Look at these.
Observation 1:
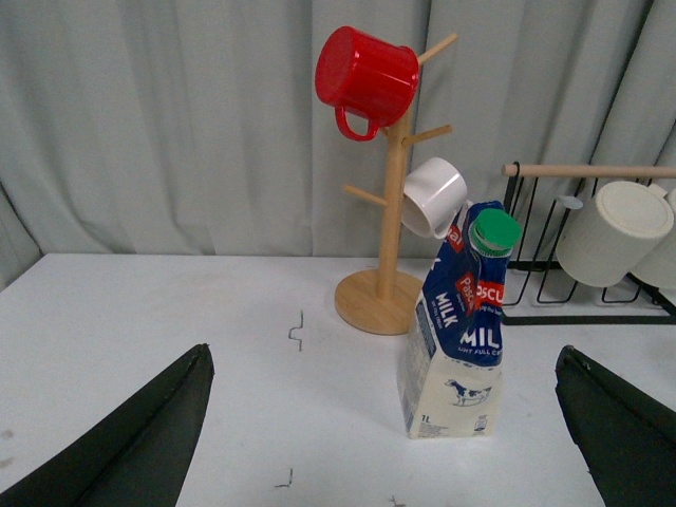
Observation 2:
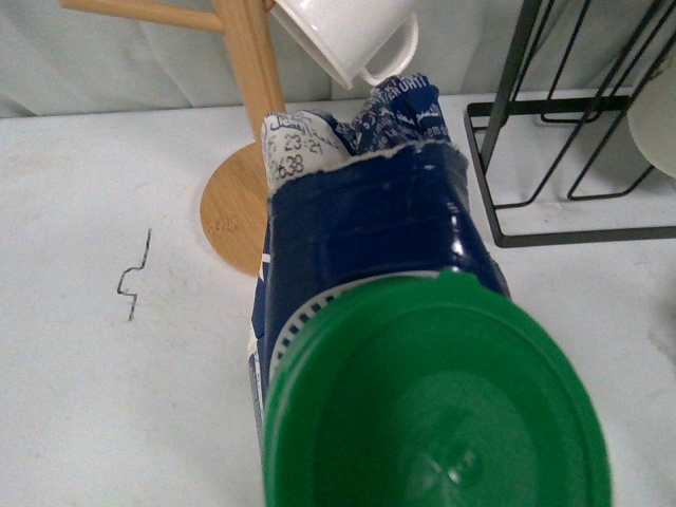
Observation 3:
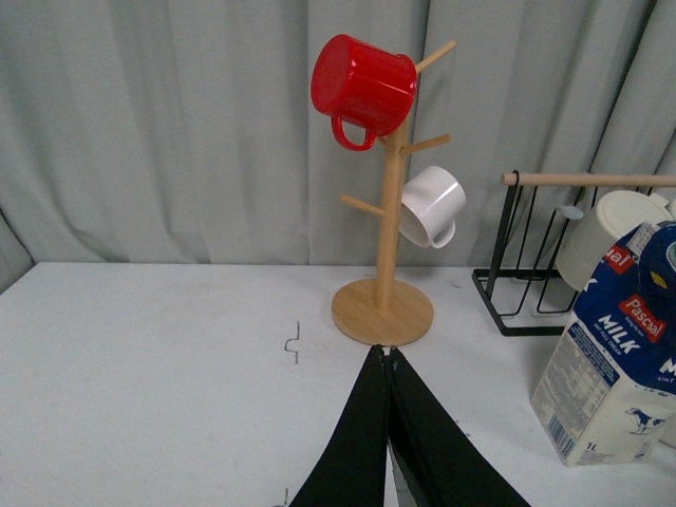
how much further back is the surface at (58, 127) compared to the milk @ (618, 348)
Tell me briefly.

About 176 millimeters further away.

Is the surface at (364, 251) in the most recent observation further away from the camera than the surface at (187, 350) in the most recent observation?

Yes.

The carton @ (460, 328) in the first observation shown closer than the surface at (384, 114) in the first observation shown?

Yes.

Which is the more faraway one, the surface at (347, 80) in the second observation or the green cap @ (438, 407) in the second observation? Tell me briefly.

The surface at (347, 80) in the second observation is the more distant one.

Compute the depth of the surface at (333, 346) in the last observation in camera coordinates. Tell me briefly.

The depth is 479 millimeters.

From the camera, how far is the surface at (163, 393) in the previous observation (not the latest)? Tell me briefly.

Depth: 242 millimeters.

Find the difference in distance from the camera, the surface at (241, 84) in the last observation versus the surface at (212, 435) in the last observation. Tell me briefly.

84 millimeters farther.

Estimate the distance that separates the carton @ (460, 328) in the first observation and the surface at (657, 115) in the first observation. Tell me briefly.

Straight line: 425 millimeters.

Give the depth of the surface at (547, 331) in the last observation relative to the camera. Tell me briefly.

Maybe 501 millimeters.

